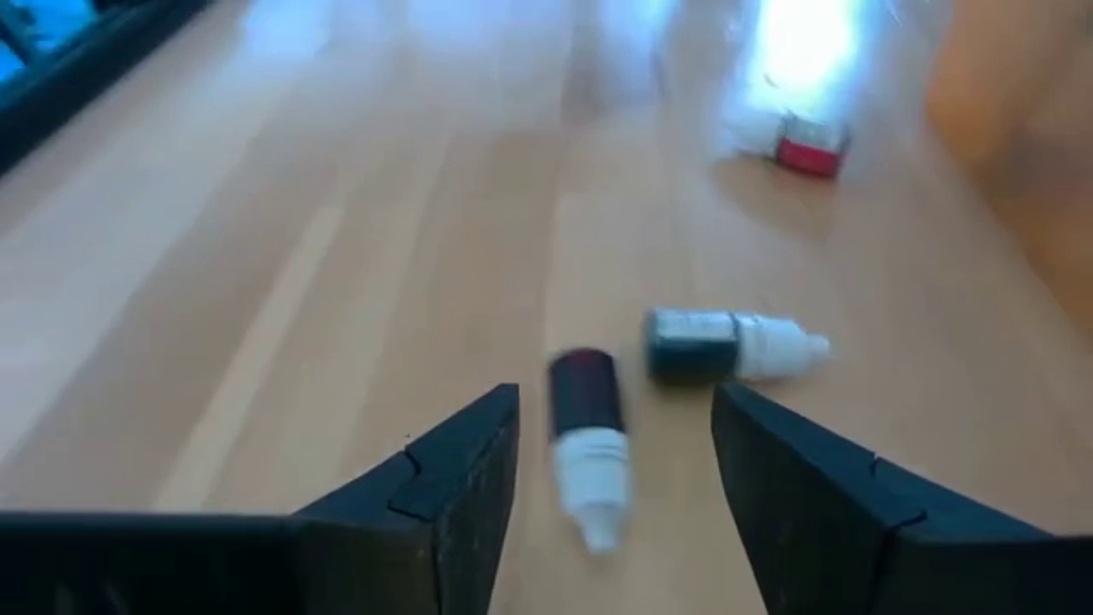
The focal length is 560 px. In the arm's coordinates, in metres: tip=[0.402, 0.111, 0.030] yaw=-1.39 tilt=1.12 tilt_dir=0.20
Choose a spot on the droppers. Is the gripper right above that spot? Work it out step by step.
Droppers: pixel (590, 427)
Going straight down, the gripper lands at: (600, 457)
Error right in the picture ≈ -0.002 m
Error up in the picture ≈ 0.007 m
Picture right, in the arm's axes = (cos(yaw), sin(yaw)) = (cos(-1.39), sin(-1.39)) = (0.180, -0.984)
Picture up, in the arm's axes = (-sin(yaw), cos(yaw)) = (0.984, 0.180)
Move = error right × picture right + error up × picture up = -0.002 × (0.180, -0.984) + 0.007 × (0.984, 0.180) = (0.007, 0.003) m
New position = tip + move = (0.402, 0.111) + (0.007, 0.003) = (0.409, 0.114) m
Distance to move = √(0.007² + 0.003²) = 0.008 m
Lined up (within 0.02 m)? 0.008 < 0.02, so yes
